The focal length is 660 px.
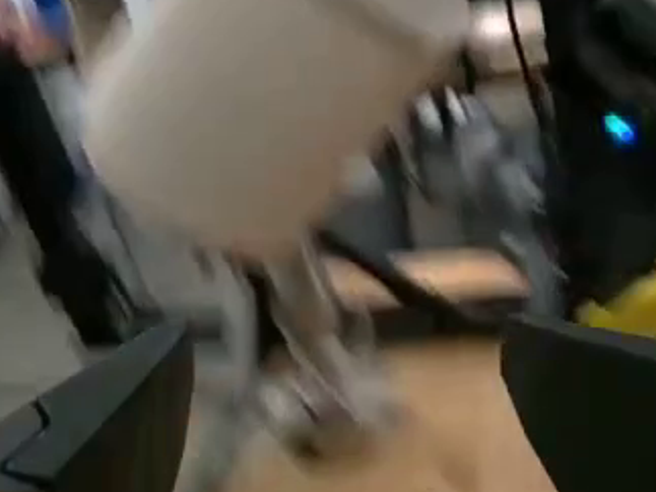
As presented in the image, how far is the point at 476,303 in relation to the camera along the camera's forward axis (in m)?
0.780

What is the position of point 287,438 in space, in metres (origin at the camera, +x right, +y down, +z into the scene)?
(-0.039, 0.181, 0.628)

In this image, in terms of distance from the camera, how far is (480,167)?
305.6 centimetres

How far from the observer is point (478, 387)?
0.685m

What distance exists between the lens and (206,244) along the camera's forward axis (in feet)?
1.517

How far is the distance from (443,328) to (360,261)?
12.7 centimetres

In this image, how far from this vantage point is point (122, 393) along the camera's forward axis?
7.8 centimetres

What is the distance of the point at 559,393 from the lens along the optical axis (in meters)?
0.089

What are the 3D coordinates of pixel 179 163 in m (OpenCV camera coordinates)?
(-0.099, -0.055, 0.434)

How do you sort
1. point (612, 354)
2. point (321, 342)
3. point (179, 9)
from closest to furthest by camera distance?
point (612, 354)
point (179, 9)
point (321, 342)

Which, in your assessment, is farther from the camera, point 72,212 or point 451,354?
point 72,212

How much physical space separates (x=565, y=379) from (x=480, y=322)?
67.8 centimetres

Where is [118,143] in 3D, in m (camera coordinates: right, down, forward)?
(-0.143, -0.070, 0.442)

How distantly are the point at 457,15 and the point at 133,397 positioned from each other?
48.9cm

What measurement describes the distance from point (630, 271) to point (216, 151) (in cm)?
26.6

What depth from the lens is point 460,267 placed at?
89.9 centimetres

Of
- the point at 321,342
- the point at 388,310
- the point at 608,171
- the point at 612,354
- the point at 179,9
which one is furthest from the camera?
the point at 388,310

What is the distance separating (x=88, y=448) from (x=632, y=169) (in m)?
0.268

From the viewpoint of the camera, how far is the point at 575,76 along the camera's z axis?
0.982ft

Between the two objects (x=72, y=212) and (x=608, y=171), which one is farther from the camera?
(x=72, y=212)

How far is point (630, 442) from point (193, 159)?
386 mm

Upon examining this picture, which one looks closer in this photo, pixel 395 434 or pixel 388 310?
pixel 395 434

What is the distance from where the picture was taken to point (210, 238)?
460 mm
